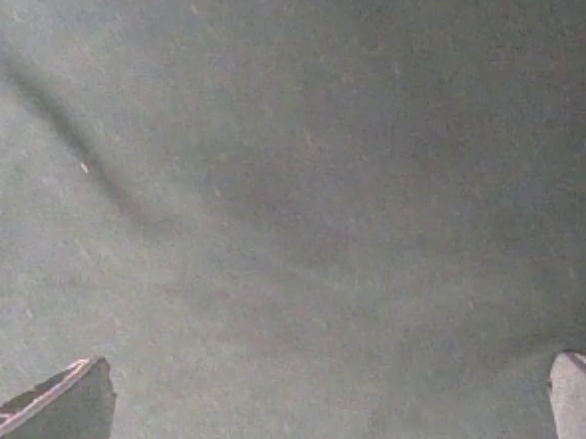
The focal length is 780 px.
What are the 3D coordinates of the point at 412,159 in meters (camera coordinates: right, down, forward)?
(0.023, -0.011, 0.151)

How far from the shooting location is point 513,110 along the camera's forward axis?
0.449 feet

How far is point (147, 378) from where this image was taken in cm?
22.1

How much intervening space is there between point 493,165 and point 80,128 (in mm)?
105

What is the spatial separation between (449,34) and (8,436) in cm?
9.6

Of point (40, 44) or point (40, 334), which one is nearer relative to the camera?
point (40, 44)

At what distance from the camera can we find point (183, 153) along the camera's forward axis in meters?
0.182

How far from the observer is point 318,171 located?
0.537 feet

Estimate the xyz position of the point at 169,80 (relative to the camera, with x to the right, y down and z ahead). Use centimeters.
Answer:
(-2.7, -3.0, 17.6)

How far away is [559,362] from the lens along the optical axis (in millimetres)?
145

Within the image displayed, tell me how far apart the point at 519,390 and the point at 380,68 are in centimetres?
7.2

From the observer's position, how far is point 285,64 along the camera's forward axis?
0.520 ft

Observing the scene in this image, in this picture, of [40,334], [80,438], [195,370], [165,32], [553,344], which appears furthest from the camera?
[40,334]

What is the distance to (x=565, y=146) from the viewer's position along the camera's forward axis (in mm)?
134

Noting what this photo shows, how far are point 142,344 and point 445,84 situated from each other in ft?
0.387

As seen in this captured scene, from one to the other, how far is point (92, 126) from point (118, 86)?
0.60 inches

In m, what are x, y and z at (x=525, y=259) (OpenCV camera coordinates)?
(0.045, 0.008, 0.146)

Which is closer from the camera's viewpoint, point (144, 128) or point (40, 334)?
point (144, 128)

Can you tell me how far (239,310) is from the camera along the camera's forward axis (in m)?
0.191

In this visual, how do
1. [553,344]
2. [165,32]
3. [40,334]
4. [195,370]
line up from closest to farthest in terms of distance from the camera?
[553,344] < [165,32] < [195,370] < [40,334]

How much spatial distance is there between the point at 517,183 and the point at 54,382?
3.47 inches

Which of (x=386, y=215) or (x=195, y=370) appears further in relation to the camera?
(x=195, y=370)

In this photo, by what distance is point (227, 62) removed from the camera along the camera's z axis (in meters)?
0.166
